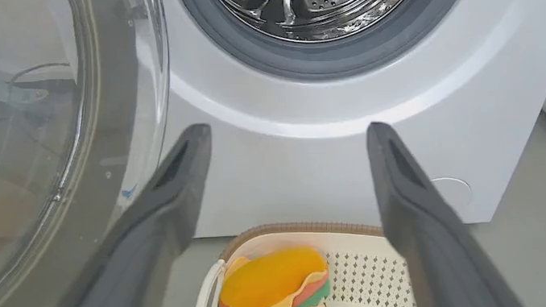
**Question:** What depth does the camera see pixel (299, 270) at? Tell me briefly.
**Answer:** Close to 0.484 m.

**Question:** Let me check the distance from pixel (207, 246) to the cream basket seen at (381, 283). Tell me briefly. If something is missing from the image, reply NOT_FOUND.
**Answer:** 0.293 m or so.

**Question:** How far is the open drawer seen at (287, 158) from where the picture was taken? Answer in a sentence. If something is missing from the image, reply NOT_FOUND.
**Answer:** NOT_FOUND

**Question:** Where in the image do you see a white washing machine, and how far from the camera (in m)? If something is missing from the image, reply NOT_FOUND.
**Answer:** (332, 155), 0.551 m

